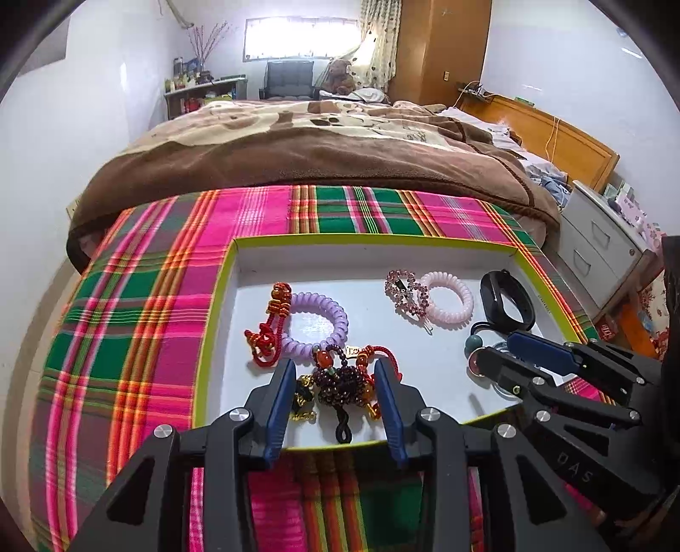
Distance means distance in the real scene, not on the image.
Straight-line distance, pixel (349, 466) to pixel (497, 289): 18.2 centimetres.
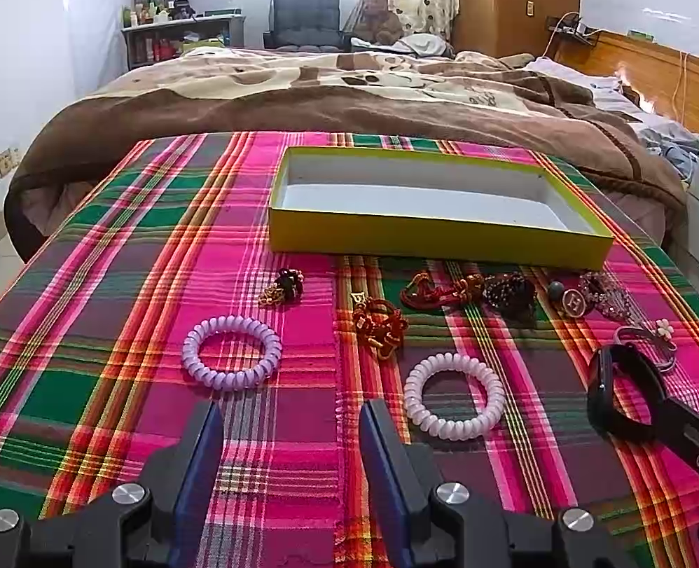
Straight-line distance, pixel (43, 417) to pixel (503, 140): 94.2 centimetres.
